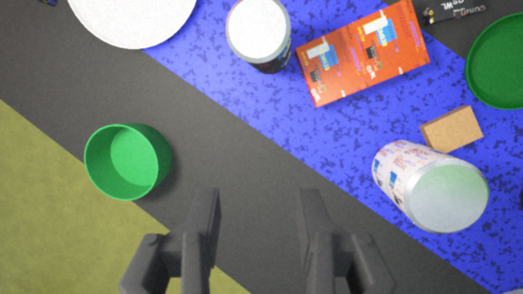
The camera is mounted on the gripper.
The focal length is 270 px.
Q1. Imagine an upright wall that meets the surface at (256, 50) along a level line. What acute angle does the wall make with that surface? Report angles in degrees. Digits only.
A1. 90

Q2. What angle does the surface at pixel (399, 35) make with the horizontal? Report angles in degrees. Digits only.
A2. 0

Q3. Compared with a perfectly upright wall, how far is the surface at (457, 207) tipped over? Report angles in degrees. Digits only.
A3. 90

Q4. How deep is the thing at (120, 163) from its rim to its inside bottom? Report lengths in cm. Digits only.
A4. 4.5

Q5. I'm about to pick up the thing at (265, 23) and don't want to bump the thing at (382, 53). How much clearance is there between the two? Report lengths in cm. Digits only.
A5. 0.4

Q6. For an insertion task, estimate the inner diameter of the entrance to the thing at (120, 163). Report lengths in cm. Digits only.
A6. 9.7

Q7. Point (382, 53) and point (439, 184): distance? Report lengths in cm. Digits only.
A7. 14.9

